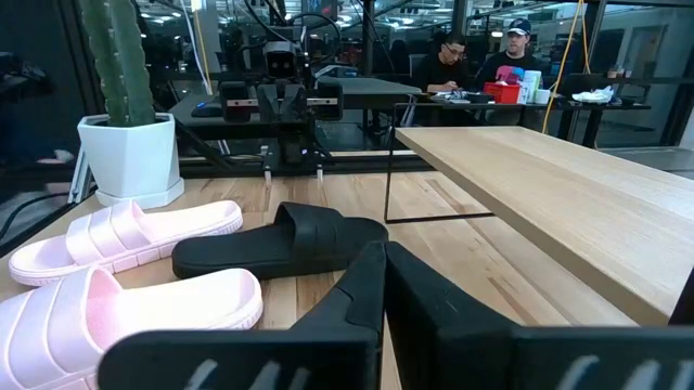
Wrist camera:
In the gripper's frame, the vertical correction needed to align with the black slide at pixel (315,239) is 13.0 cm down.
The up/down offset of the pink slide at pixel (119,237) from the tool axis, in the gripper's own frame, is 12.8 cm down.
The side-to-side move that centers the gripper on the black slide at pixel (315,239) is 5.6 cm left.
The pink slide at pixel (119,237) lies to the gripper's left.
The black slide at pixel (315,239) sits 39.9 cm from the camera.
